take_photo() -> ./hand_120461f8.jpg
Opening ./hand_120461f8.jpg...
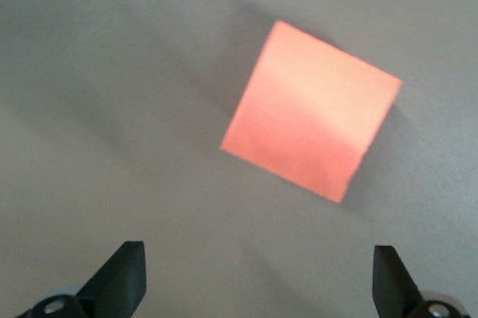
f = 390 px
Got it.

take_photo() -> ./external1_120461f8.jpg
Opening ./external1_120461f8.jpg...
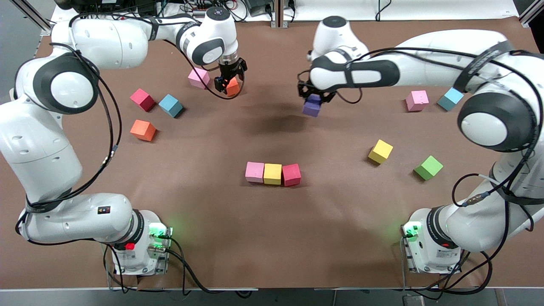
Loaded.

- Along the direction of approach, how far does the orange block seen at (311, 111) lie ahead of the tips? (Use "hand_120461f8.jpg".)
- about 1.1 centimeters
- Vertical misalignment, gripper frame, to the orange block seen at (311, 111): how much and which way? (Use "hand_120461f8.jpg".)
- up by 6.4 centimeters
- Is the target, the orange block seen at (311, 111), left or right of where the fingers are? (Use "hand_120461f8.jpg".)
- right
